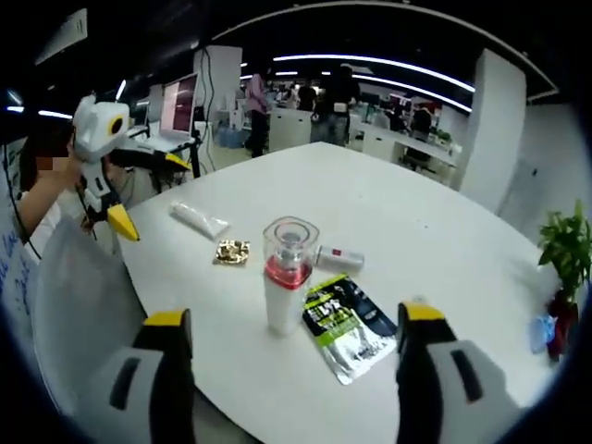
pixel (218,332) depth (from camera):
22 centimetres
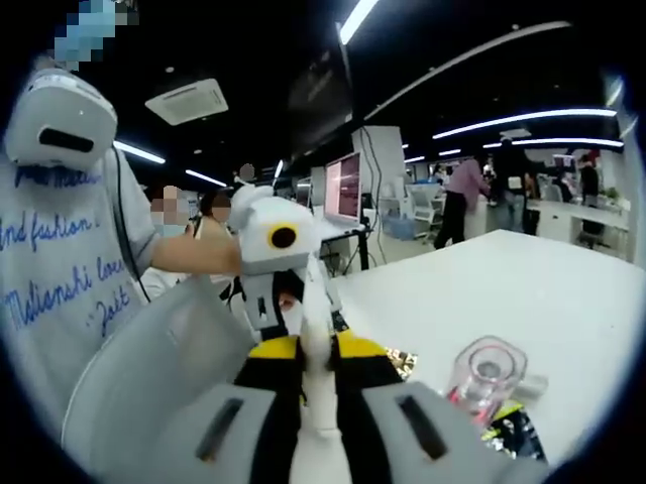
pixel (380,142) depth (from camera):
428 centimetres
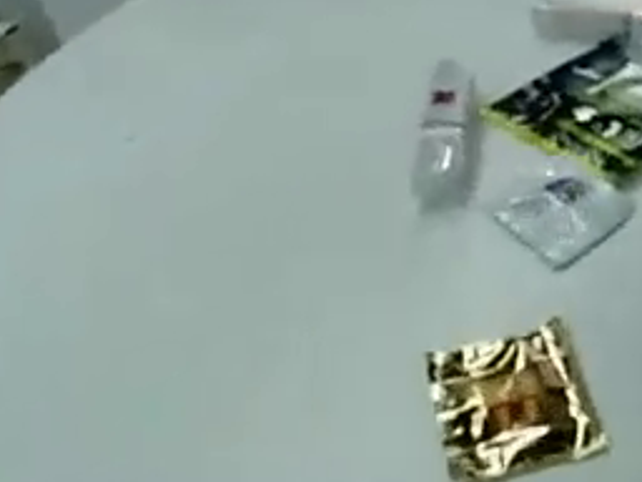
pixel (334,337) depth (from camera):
25 centimetres
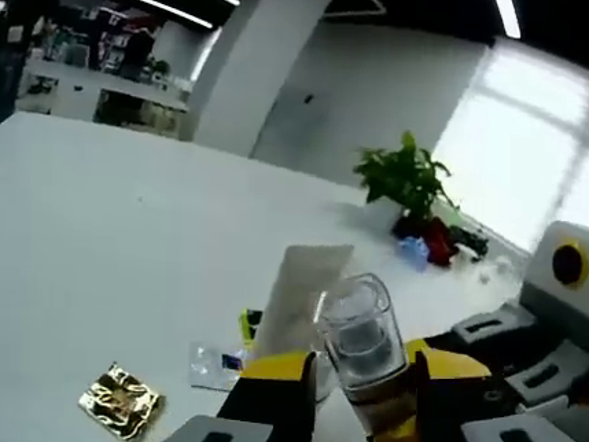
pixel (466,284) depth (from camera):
86 centimetres
